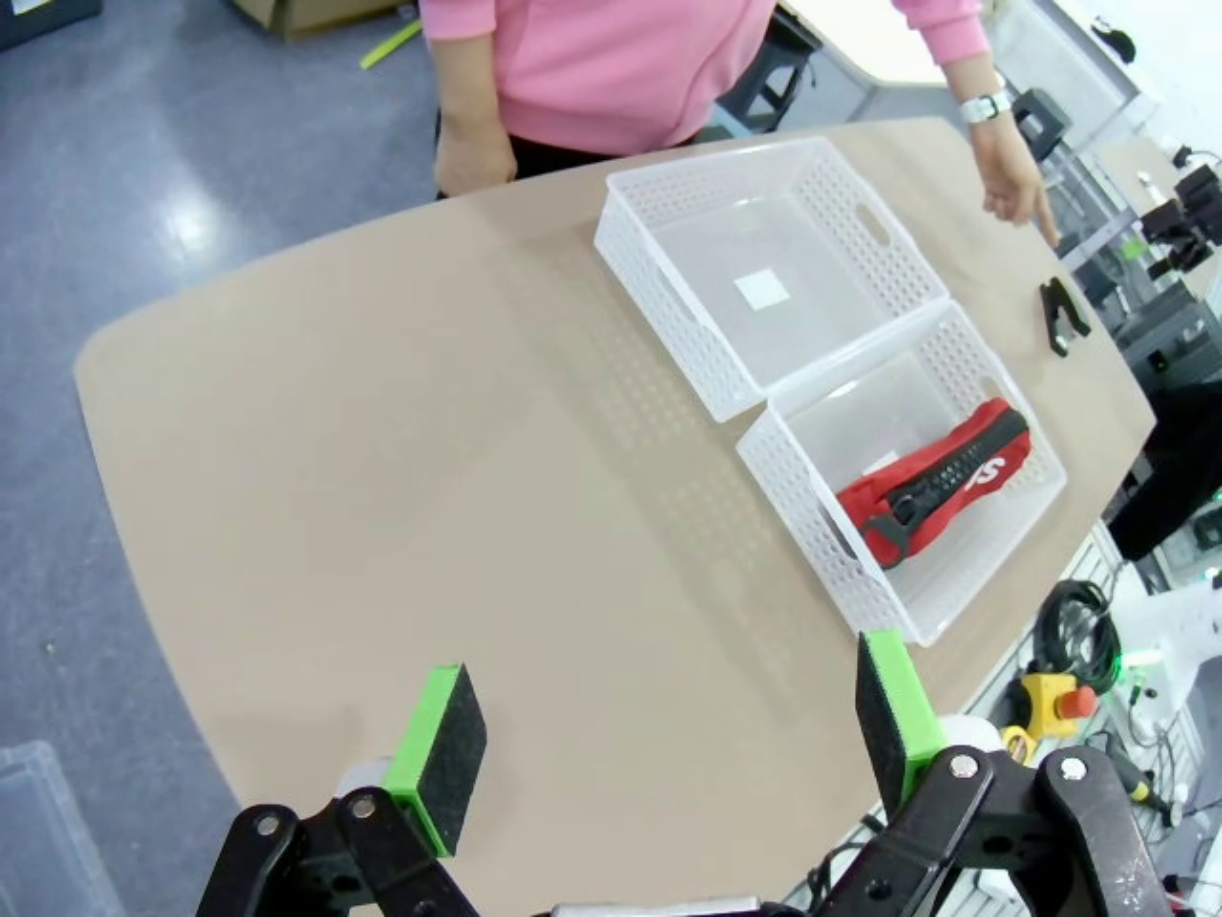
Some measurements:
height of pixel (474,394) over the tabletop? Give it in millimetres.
0 millimeters
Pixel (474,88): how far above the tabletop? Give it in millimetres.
29 millimeters
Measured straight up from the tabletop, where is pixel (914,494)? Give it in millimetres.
87 millimeters
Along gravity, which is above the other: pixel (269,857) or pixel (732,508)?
Pixel (269,857)
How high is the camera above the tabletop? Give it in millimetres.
439 millimeters
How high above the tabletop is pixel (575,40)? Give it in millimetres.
84 millimeters
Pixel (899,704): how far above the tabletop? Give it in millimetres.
348 millimeters
